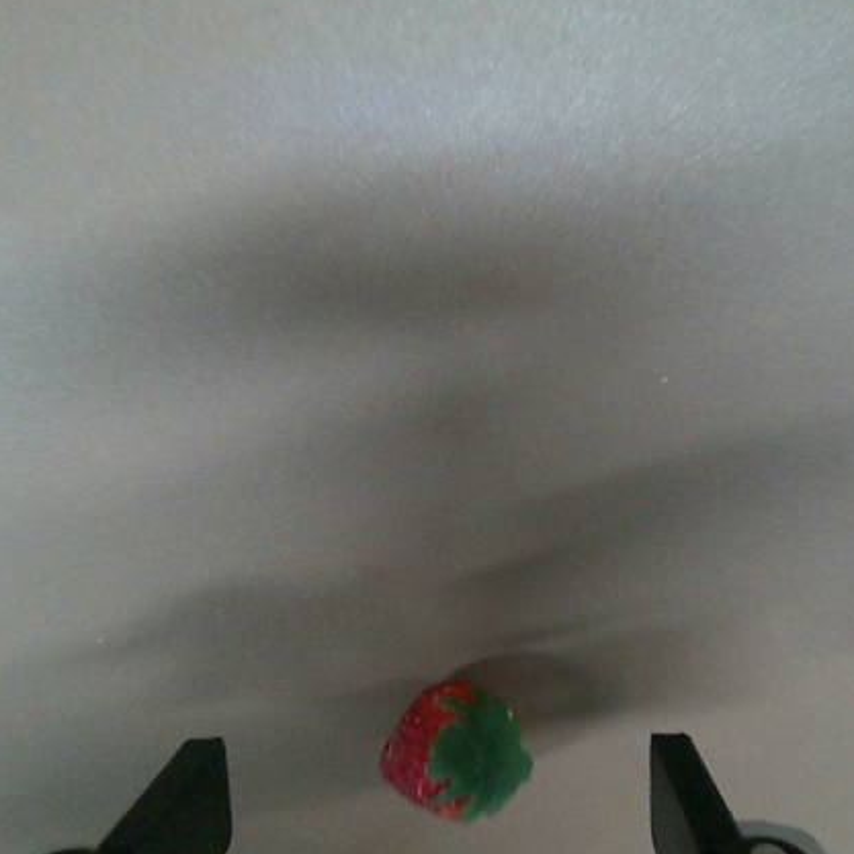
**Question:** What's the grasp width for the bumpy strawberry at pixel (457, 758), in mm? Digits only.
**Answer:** 32

